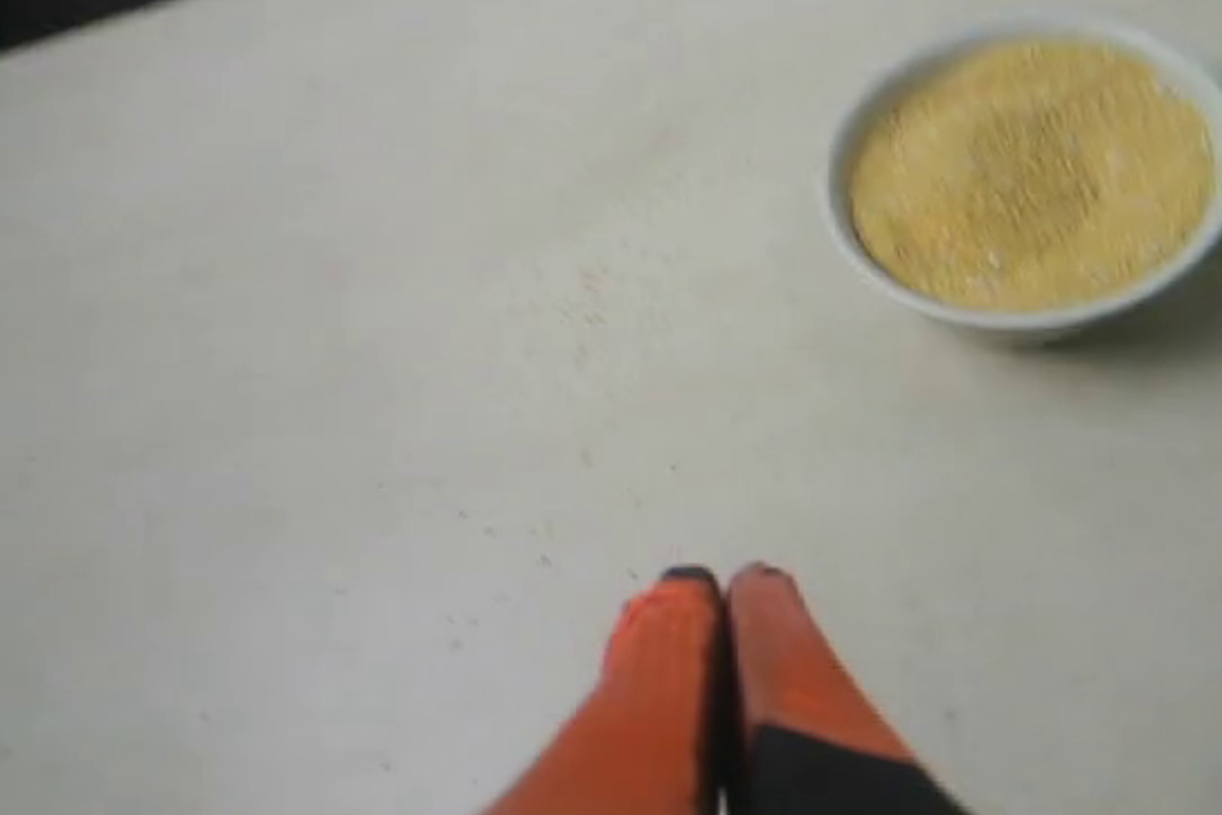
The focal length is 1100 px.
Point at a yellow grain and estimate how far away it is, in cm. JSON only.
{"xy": [1043, 174], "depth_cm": 35.2}
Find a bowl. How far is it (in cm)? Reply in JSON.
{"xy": [1022, 327], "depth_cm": 32.1}
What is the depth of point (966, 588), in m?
0.336
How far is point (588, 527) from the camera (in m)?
0.377
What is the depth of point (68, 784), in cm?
38.1
